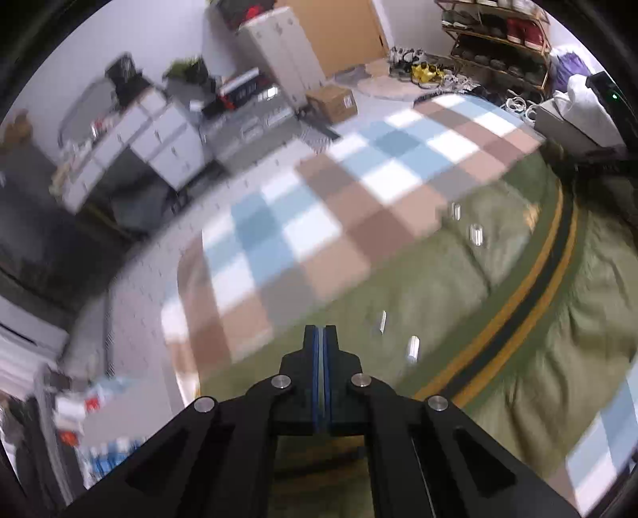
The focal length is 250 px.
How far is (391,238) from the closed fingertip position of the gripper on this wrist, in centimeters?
10.7

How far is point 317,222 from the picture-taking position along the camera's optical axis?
0.23 meters

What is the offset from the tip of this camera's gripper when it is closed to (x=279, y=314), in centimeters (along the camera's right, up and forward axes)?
(-3.2, -0.3, 6.7)

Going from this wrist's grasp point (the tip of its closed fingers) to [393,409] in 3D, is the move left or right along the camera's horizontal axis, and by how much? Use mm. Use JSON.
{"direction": "right", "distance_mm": 20}

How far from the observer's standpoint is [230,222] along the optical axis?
0.27 metres

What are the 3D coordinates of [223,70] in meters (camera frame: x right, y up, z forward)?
(-0.607, 1.268, 1.075)

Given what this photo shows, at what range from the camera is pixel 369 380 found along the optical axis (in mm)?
70

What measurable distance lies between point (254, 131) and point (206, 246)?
0.95m

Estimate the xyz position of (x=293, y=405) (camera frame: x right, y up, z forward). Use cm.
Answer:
(-0.7, -4.0, 6.2)

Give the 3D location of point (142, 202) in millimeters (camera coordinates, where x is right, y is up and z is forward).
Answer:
(-1110, 420, 1194)

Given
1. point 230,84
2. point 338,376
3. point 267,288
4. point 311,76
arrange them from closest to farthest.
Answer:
point 338,376 → point 267,288 → point 230,84 → point 311,76

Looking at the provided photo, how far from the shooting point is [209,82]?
3.376ft

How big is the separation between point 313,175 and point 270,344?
7.37 inches

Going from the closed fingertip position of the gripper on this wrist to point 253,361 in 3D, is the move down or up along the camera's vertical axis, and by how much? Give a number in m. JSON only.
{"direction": "down", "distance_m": 0.041}

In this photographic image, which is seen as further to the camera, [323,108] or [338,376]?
[323,108]

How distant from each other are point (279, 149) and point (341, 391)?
1213mm

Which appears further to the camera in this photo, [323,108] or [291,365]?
[323,108]

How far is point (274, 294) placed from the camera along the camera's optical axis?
0.683ft

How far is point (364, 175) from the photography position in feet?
0.78

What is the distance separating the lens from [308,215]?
9.32 inches

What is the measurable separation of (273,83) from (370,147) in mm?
953

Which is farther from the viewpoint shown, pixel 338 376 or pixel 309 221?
pixel 309 221

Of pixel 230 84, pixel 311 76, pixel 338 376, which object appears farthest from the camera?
pixel 311 76

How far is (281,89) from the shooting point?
88.5cm

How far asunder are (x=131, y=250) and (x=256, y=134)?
1.14m

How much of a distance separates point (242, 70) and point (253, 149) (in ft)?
1.37

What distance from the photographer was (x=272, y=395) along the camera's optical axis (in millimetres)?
64
